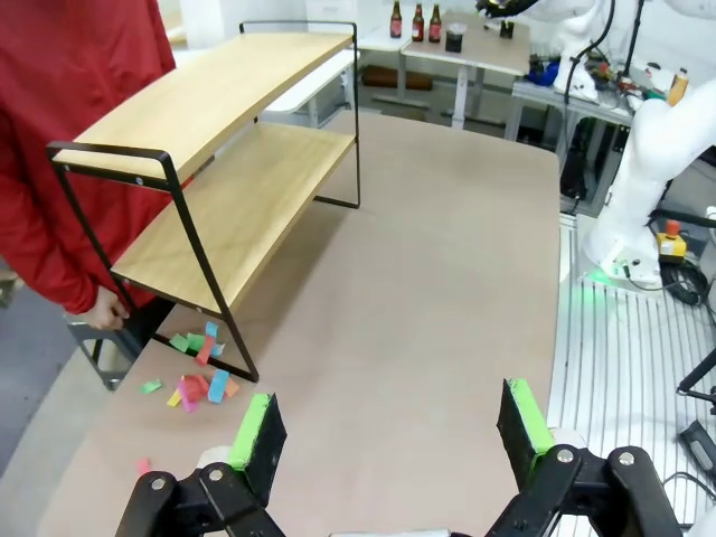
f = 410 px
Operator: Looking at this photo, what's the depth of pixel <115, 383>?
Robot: approximately 139.7 centimetres
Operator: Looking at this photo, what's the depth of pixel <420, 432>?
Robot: approximately 49.4 centimetres
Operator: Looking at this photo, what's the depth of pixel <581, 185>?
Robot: approximately 205.9 centimetres
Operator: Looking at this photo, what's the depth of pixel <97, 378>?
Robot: approximately 141.6 centimetres
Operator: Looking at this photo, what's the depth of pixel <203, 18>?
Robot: approximately 161.2 centimetres
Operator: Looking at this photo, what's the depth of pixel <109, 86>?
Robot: approximately 52.7 centimetres
